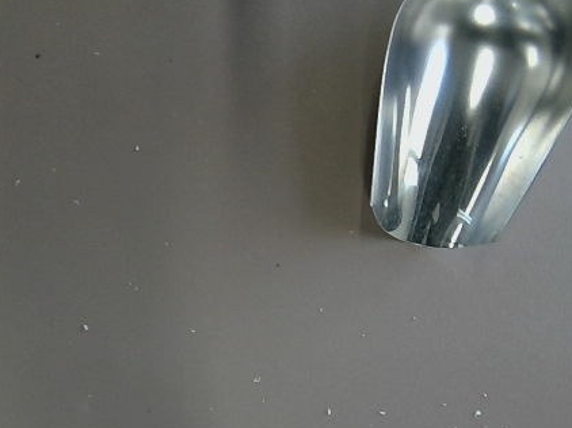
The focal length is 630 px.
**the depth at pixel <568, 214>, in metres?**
0.35 m.

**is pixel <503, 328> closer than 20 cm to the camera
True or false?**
false

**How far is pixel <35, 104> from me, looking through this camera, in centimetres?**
Looks like 32 cm.

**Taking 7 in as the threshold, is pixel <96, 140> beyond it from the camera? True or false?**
true

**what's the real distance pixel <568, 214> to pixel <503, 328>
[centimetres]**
Around 7 cm, point to point.

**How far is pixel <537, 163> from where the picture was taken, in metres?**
Around 0.32 m.

